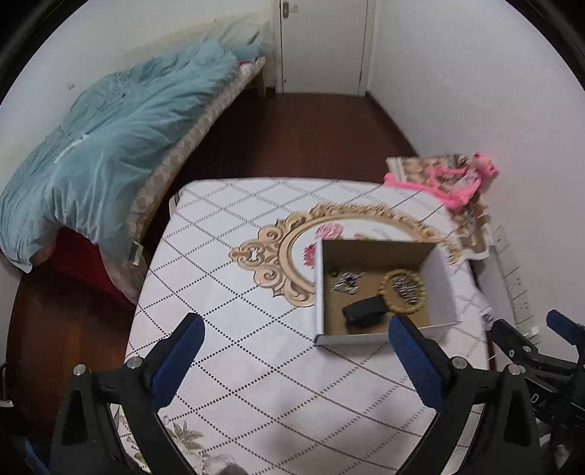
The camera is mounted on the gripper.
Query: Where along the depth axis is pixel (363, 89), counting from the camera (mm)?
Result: 1951 mm
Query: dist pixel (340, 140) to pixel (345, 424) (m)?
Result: 1.518 m
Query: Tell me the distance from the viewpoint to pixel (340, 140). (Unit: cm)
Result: 140.9 cm
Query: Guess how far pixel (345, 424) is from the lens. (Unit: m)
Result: 0.202 m
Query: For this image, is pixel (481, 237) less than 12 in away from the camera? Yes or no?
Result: No
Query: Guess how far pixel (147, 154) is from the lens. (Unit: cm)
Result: 44.7 cm
